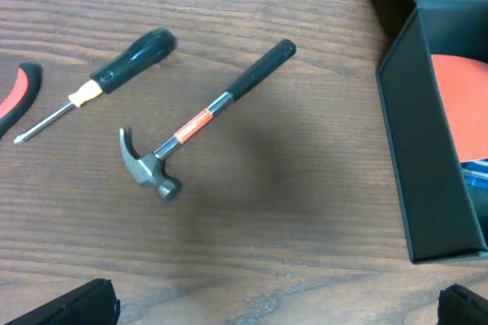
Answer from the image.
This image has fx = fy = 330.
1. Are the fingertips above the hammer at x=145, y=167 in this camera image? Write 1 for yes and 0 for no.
0.
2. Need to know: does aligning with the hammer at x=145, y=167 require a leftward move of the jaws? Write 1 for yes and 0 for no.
1
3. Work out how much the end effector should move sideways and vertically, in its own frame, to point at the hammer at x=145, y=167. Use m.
It's 0.100 m left and 0.026 m down in the gripper's frame.
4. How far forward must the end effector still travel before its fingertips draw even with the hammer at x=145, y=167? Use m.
0.156 m ahead.
